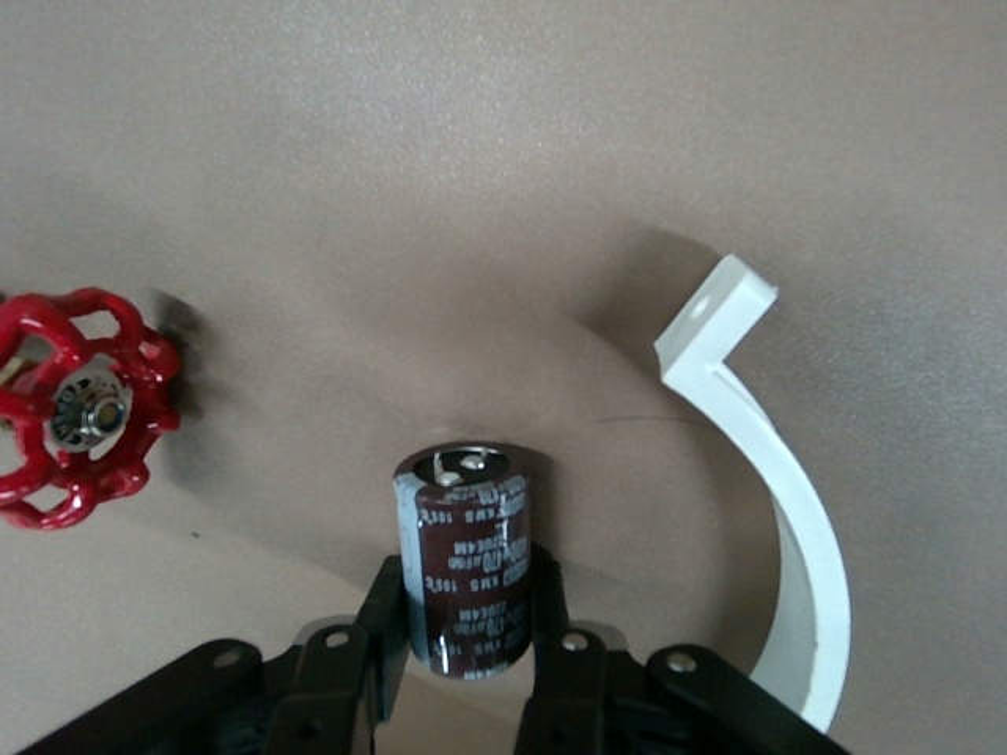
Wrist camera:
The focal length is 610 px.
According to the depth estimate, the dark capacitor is 13.0 cm from the camera.
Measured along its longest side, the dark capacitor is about 5.2 cm.
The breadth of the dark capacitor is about 2.9 cm.
